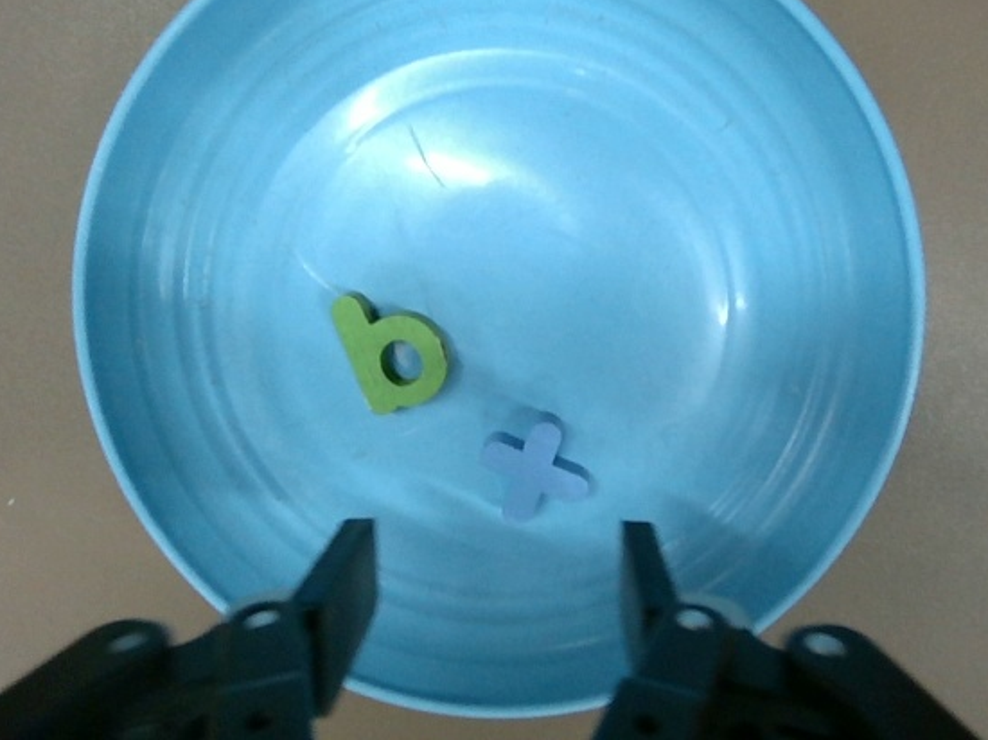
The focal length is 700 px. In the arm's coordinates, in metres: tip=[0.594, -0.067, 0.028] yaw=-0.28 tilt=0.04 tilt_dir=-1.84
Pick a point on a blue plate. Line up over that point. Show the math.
Blue plate: pixel (520, 112)
Where the gripper would land: (501, 531)
Offset right in the image: about 0.008 m
Offset up in the image: about 0.111 m
Image right, in the arm's axes = (cos(yaw), sin(yaw)) = (cos(-0.28), sin(-0.28)) = (0.961, -0.276)
Image up, in the arm's axes = (-sin(yaw), cos(yaw)) = (0.276, 0.961)
Move = offset right * image right + offset up * image up = 0.008 * (0.961, -0.276) + 0.111 * (0.276, 0.961) = (0.038, 0.104) m
Target = tip + move = (0.594, -0.067) + (0.038, 0.104) = (0.632, 0.037) m
Distance to move = sqrt(0.038^2 + 0.104^2) = 0.111 m
Already lined up (within 0.02 m)? 0.111 >= 0.02, so no
